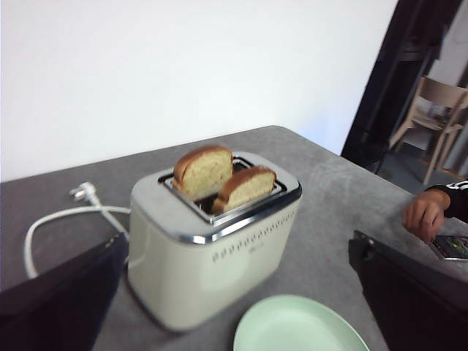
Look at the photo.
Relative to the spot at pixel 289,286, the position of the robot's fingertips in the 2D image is higher.
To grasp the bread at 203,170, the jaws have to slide left.
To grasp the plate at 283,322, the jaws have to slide right.
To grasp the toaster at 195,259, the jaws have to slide left.
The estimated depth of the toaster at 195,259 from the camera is 39.4 cm.
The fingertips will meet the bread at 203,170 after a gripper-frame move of 5.1 cm to the left, 8.7 cm down and 33.4 cm forward.
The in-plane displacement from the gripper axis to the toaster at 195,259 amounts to 5.2 cm to the left and 15.9 cm down.
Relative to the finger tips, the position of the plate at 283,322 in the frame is lower.
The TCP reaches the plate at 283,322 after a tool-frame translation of 6.6 cm to the right, 31.1 cm down and 27.9 cm forward.
